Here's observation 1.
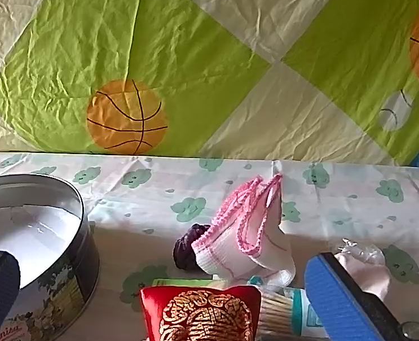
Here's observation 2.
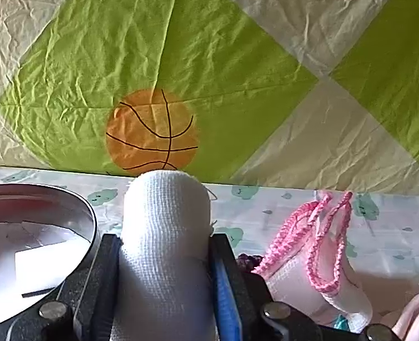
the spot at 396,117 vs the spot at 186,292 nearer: the spot at 186,292
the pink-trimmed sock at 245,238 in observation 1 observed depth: 28.2 centimetres
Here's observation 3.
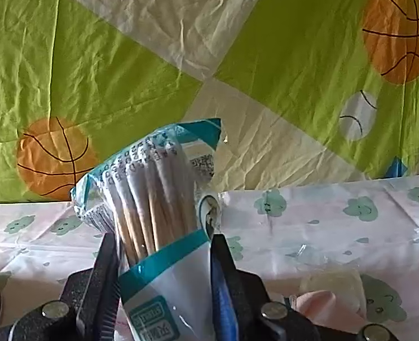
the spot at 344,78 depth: 44.7 centimetres
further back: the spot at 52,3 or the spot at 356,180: the spot at 356,180
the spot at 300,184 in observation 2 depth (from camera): 51.7 centimetres
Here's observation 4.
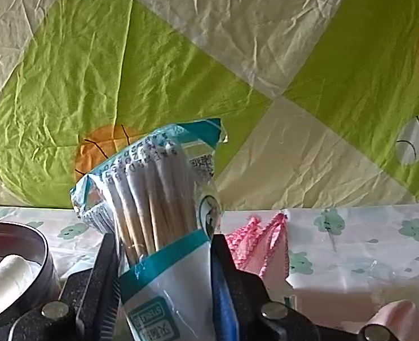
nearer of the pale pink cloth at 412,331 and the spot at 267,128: the pale pink cloth at 412,331
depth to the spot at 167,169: 11.6 centimetres
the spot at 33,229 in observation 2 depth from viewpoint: 34.9 centimetres
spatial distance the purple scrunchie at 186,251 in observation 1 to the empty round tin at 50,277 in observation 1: 12.9 centimetres
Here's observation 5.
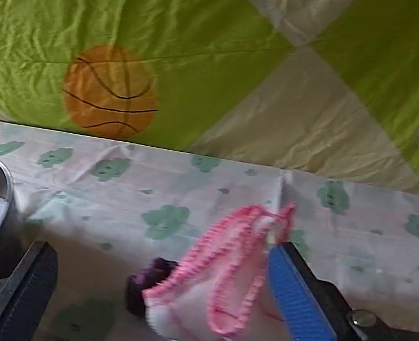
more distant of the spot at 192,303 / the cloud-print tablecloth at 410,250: the cloud-print tablecloth at 410,250
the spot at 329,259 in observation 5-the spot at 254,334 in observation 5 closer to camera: the spot at 254,334 in observation 5
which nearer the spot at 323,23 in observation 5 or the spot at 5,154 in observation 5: the spot at 323,23 in observation 5
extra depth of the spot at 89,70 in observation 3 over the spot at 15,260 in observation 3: 7.4 centimetres
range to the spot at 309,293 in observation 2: 21.3 centimetres
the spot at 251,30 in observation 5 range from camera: 37.9 centimetres
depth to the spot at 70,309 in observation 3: 7.6 centimetres
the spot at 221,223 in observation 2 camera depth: 41.8 centimetres
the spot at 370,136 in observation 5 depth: 42.6 centimetres
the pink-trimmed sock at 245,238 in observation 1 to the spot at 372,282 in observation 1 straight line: 11.7 centimetres
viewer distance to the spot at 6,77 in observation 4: 50.5 centimetres
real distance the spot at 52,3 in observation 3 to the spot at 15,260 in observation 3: 35.7 centimetres
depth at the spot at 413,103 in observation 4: 43.9 centimetres
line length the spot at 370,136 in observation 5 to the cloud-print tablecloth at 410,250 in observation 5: 16.7 centimetres
